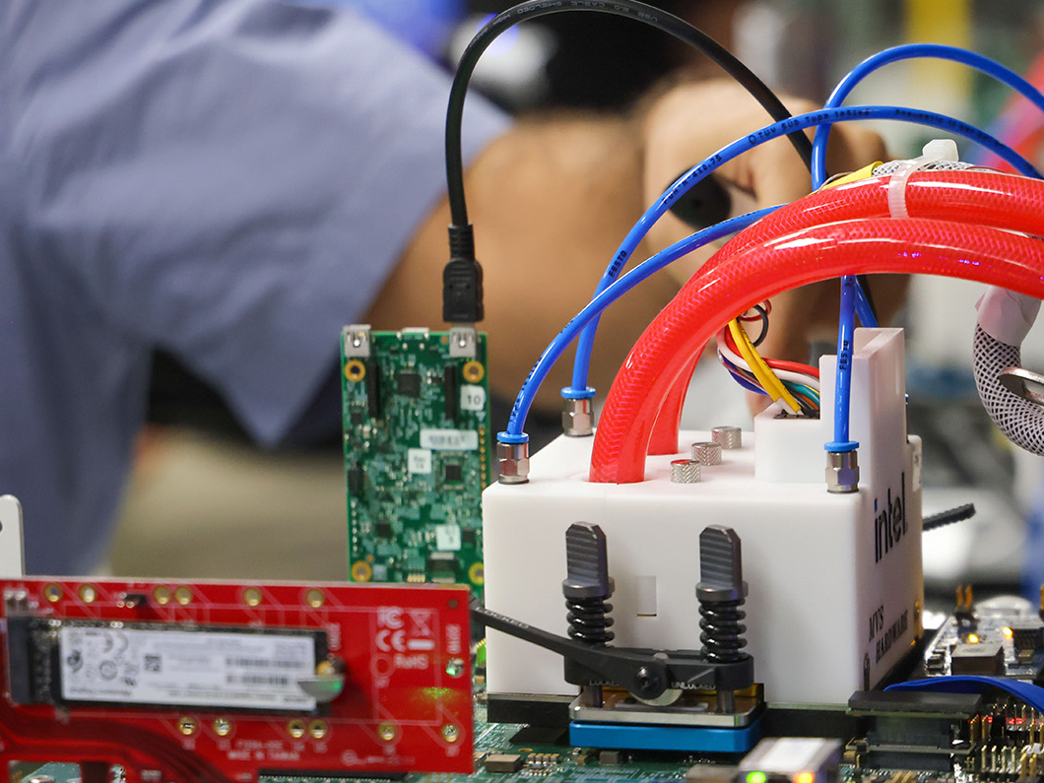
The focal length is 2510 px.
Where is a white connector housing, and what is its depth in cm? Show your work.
Pixel: (778, 527)
Edge pixels: (484, 587), (919, 515)
Apparent span = √((919 - 484)² + (587 - 515)²) = 441 px
True span ≈ 14.0 cm
Depth = focal length × true span / apparent span = 2510 × 14.0 / 441 = 79.7 cm
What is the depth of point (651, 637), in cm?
79.9
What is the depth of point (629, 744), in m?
0.79
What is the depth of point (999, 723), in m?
0.80
